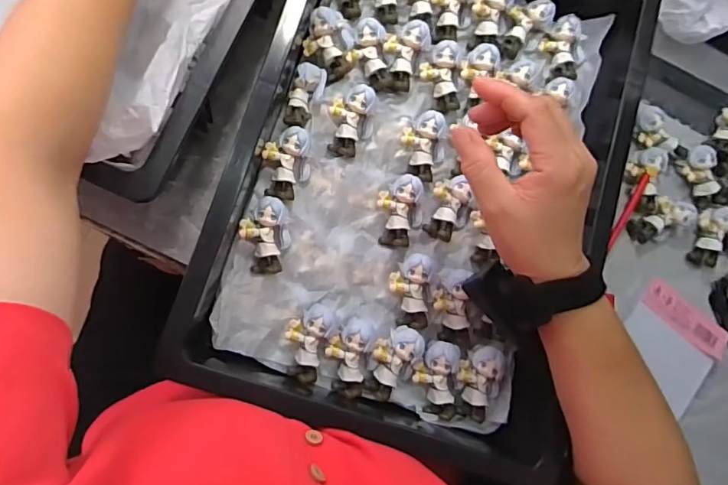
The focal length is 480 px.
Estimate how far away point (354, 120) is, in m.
0.42
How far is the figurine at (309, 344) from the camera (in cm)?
40.1
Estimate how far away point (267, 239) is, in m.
0.40
